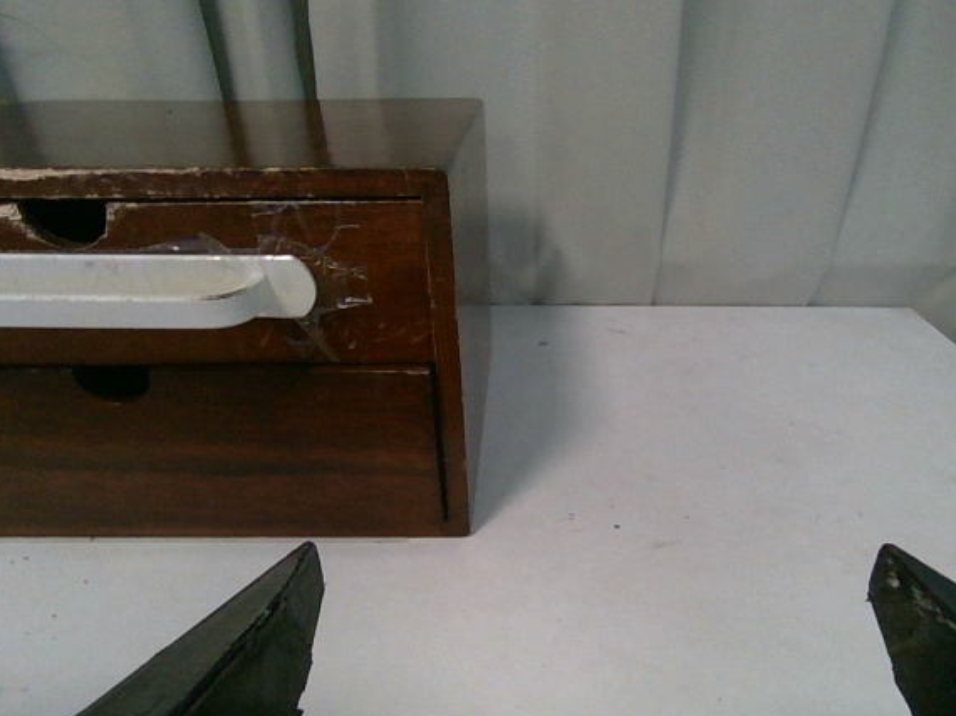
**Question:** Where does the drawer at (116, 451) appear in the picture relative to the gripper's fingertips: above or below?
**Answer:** above

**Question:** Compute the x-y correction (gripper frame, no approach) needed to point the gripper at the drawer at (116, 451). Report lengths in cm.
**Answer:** 22.9 to the left; 12.7 down

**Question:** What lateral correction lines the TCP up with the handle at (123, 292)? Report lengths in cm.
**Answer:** 18.2 to the left

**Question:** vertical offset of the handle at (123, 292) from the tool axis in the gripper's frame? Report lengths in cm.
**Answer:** 2.8 down

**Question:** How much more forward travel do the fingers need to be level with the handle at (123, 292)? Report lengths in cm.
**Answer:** 19.4

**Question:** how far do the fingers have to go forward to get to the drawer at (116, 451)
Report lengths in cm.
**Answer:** 21.9

